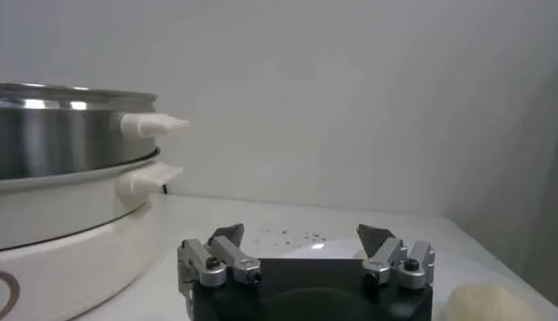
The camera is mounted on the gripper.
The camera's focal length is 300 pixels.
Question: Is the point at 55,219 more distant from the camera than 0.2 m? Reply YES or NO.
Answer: YES.

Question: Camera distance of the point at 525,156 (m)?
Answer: Around 0.592 m.

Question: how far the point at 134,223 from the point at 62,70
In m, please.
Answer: Around 0.551 m.

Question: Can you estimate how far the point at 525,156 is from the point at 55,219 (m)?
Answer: Around 0.775 m.

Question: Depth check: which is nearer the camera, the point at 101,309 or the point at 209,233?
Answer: The point at 101,309.

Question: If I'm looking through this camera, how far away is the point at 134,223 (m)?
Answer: Around 0.343 m.

